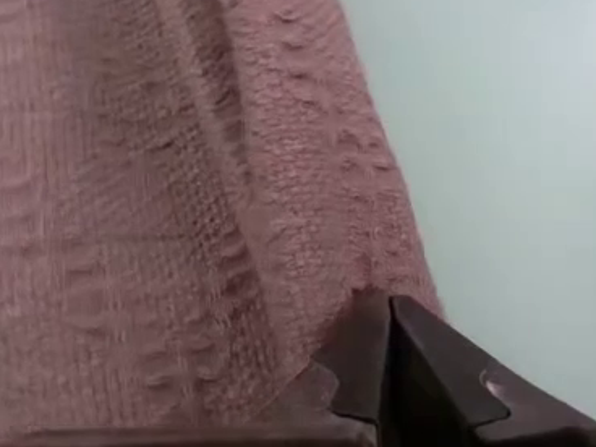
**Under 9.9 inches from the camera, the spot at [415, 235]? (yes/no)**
yes

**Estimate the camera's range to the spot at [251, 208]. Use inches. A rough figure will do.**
That's 4 inches.

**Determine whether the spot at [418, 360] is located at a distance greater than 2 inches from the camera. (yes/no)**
yes

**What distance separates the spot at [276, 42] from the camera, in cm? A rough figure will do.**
12 centimetres from the camera.

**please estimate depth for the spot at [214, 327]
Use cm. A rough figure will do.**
Looks like 11 centimetres.

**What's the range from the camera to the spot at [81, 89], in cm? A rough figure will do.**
Somewhere near 12 centimetres.

